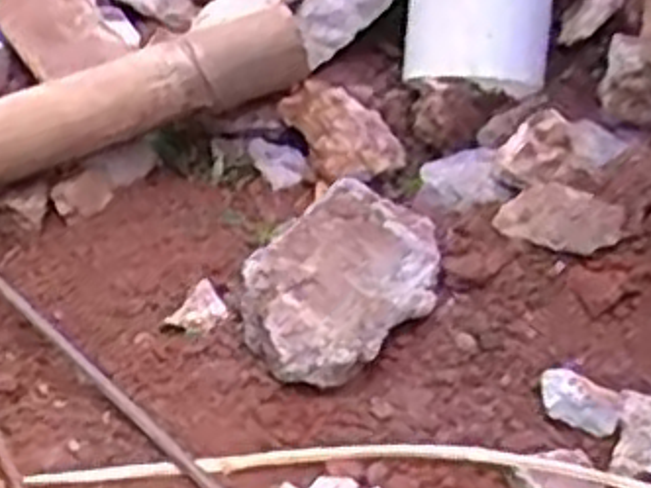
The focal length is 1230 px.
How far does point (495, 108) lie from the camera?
75.7cm

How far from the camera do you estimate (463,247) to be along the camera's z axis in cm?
66.9

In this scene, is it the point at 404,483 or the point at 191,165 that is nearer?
the point at 404,483

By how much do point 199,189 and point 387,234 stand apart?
167 mm

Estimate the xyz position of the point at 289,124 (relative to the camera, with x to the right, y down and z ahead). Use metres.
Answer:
(-0.023, -0.074, 0.774)

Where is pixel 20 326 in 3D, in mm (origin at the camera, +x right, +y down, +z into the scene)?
(-176, 47, 698)

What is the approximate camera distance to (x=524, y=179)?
27.38 inches

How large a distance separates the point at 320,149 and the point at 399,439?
22.1cm

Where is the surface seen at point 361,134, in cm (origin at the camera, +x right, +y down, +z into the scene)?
(2.1, -6.6, 75.3)

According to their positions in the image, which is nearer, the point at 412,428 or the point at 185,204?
the point at 412,428

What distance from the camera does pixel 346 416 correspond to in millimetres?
619

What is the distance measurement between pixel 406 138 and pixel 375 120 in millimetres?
28

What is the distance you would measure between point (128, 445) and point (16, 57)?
1.054 feet

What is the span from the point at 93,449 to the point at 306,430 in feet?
0.36

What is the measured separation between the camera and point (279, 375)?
631 mm

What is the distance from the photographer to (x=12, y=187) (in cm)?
74.2

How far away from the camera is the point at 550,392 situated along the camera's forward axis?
24.07 inches

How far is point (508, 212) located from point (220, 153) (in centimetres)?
19.9

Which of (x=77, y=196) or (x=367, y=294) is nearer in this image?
(x=367, y=294)

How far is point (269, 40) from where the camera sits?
77.9 centimetres

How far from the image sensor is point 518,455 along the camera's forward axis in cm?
60.1
